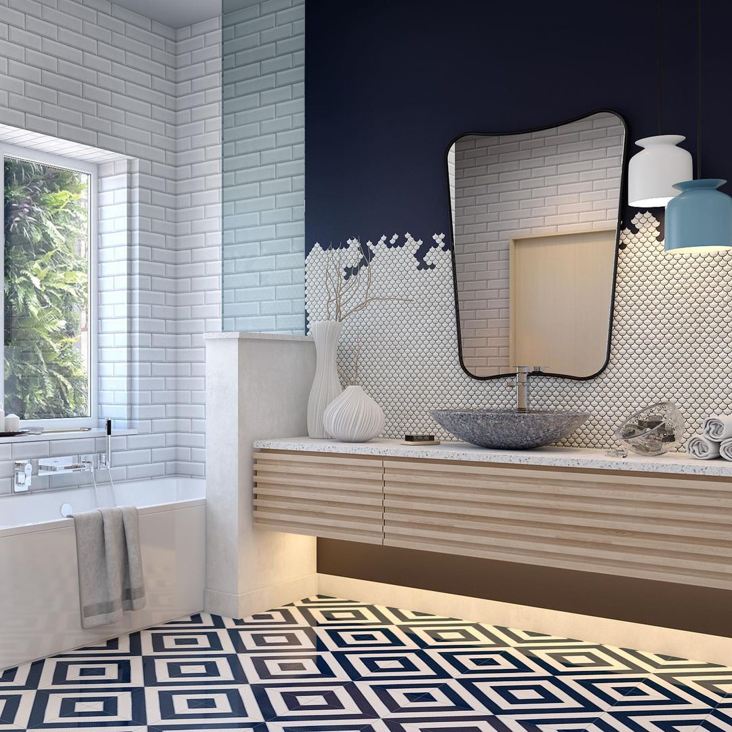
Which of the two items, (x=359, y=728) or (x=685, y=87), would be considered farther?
(x=685, y=87)

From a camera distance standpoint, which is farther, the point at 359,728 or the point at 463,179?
the point at 463,179

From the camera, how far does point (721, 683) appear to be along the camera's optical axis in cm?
313

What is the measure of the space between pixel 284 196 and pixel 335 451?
5.23 ft

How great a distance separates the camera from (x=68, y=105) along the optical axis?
4660mm

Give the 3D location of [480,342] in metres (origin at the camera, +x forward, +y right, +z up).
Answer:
(3.96, 0.54, 0.11)

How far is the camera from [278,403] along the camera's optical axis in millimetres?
4230

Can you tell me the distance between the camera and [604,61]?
363cm

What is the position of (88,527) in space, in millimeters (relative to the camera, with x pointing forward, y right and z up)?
(3557, -1185, -690)

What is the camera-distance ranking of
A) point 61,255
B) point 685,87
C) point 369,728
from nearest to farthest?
point 369,728
point 685,87
point 61,255

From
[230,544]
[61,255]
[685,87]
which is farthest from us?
[61,255]

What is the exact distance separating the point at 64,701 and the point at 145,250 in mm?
2897

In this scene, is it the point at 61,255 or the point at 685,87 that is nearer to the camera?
the point at 685,87

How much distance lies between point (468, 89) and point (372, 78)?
0.60 meters

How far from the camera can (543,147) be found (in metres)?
3.74

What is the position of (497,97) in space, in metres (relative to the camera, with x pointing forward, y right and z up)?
(3.93, 0.62, 1.27)

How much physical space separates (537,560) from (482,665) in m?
0.49

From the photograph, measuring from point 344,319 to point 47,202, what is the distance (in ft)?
6.37

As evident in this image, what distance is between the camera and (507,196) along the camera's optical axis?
384 centimetres

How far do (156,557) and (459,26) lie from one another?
115 inches

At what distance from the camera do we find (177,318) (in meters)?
5.32

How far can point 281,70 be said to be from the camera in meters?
4.64

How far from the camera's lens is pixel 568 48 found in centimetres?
373
